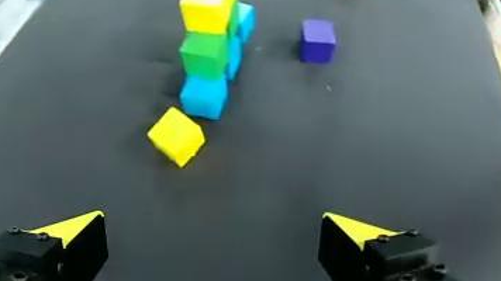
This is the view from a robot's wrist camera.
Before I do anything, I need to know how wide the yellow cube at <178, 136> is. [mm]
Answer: Maybe 39 millimeters.
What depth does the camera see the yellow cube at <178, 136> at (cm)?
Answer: About 22.5 centimeters.
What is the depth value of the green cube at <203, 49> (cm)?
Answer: I'd say 22.5 centimeters.
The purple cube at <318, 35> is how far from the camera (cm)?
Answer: I'd estimate 25.7 centimeters.
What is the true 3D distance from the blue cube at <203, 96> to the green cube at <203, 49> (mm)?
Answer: I'd say 38 millimeters.
